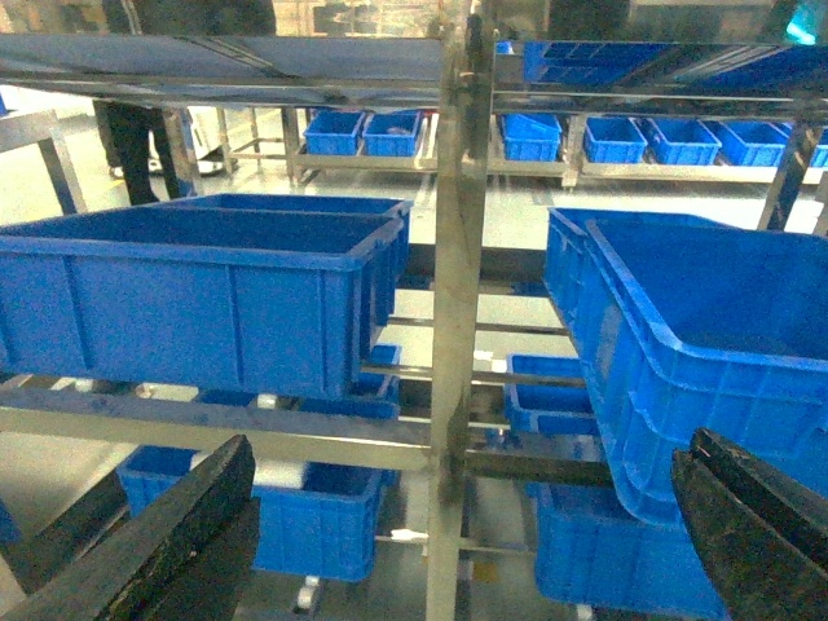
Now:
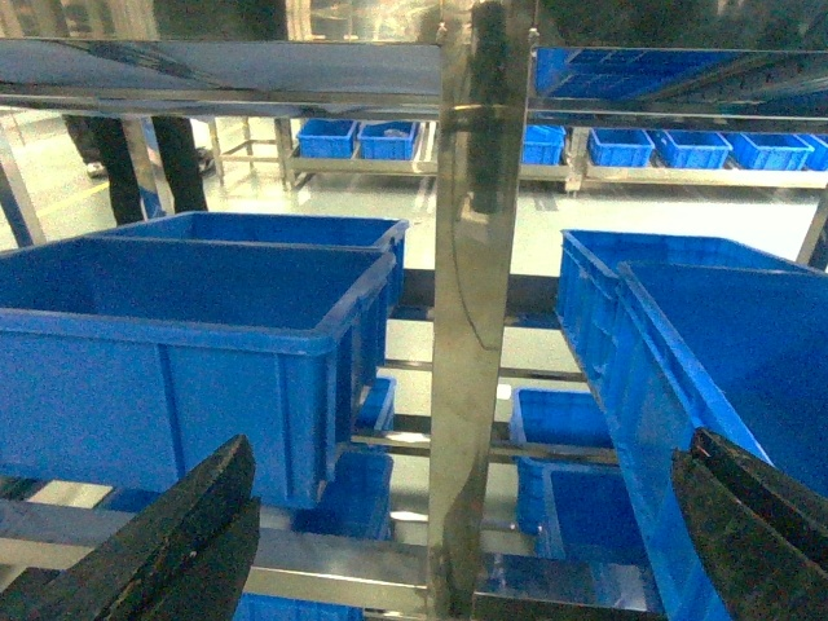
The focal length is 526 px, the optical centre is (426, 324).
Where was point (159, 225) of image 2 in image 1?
[195, 201]
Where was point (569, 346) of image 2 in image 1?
[553, 305]
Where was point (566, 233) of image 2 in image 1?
[552, 210]
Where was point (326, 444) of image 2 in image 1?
[352, 349]
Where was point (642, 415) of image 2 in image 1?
[598, 328]
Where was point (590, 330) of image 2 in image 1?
[568, 285]
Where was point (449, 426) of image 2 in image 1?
[446, 307]
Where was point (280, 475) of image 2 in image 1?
[316, 372]
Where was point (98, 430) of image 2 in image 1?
[175, 338]
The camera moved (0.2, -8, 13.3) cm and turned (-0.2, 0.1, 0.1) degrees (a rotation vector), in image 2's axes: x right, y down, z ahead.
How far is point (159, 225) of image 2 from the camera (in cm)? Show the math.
Same point in image 1: (195, 201)
Lens distortion: small
Without the rotation = (195, 201) rotated by (0.2, -0.1, -0.1) degrees = (193, 199)
Parallax in x = 193 - 159 = 34 px
Pixels from centre = 193 - 426 = -233 px
Depth = (focal length * move right - pixels from centre * move ahead) / parallax = (526 * 0.2 - (-233) * 13.3) / 34 = (105.2 - (-3098.9)) / 34 = 3204.1 / 34 = 94.2 cm
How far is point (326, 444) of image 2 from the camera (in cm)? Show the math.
Same point in image 1: (352, 349)
Lens distortion: small
Without the rotation = (352, 349) rotated by (0.2, -0.1, -0.1) degrees = (351, 347)
Parallax in y = 347 - 444 = -97 px
Pixels from centre = 347 - 324 = 23 px
Depth = (focal length * move down - pixels from centre * move ahead) / parallax = (526 * (-8) - 23 * 13.3) / (-97) = (-4208 - 305.9) / (-97) = -4513.9 / (-97) = 46.5 cm
